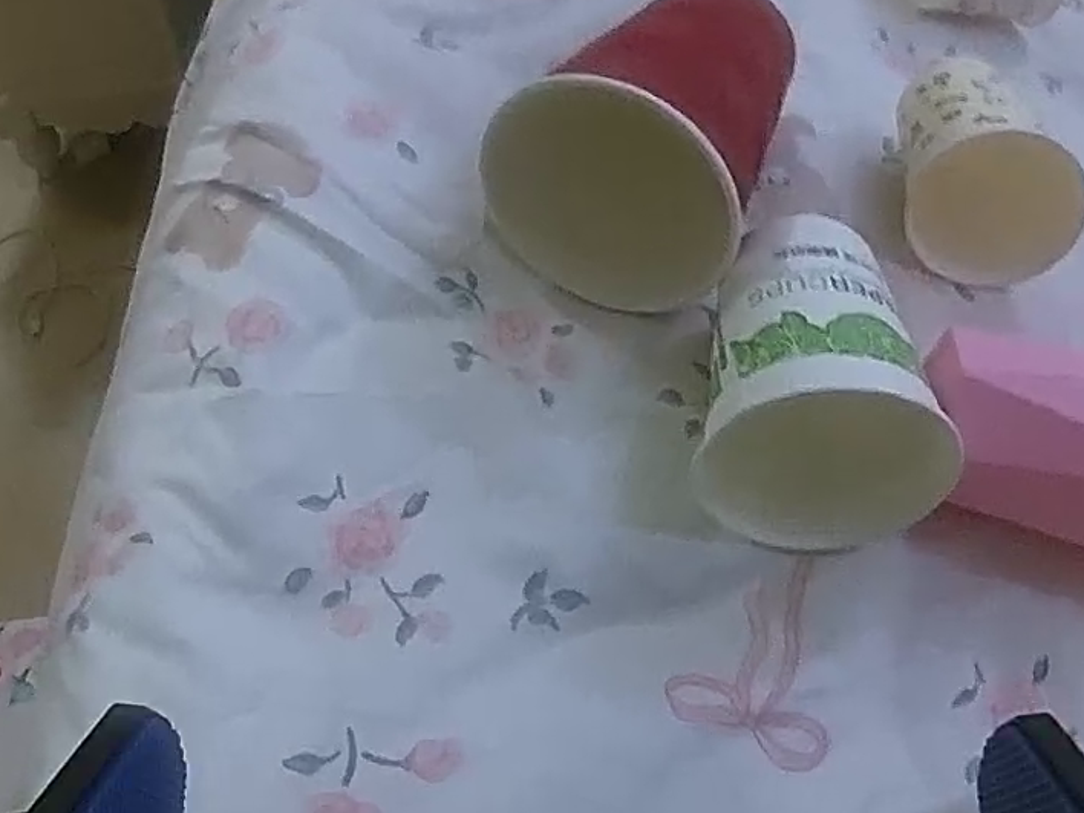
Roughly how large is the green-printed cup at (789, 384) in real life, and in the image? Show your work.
Actual span ~ 9.0 cm
Edge pixels: (735, 268), (864, 544)
Span in pixels = sqrt((864 - 735)**2 + (544 - 268)**2) = 305 px
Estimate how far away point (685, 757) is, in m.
0.243
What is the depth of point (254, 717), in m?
0.227
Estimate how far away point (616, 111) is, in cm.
25.7
